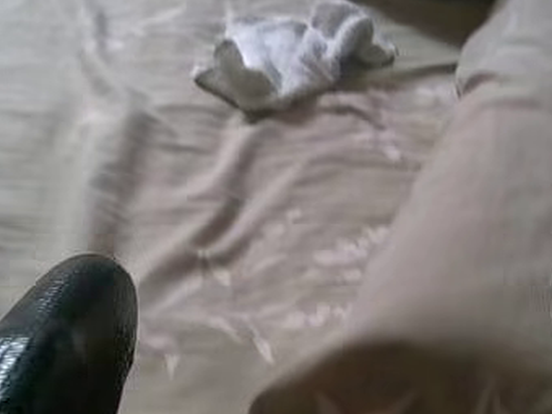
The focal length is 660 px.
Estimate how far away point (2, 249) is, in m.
0.446
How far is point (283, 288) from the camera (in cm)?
44.3
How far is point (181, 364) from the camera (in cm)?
38.5
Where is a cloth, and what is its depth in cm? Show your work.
Location: (271, 60)
Endpoints: (194, 77), (383, 37)
Span in pixels = √((383 - 194)² + (77 - 37)²) = 193 px
True span ≈ 19.9 cm
Depth = focal length · true span / span in pixels = 660 · 19.9 / 193 = 68.1 cm
